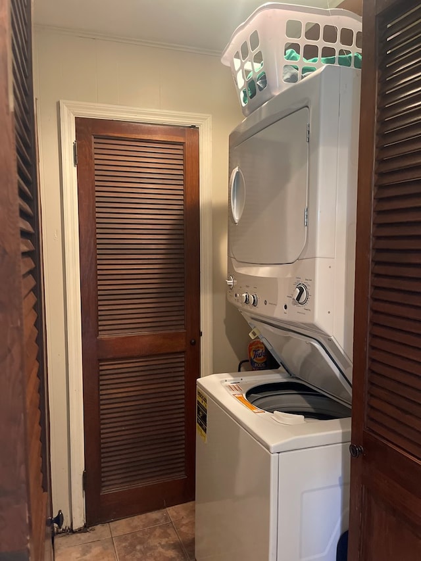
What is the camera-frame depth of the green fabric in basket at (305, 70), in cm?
136.2
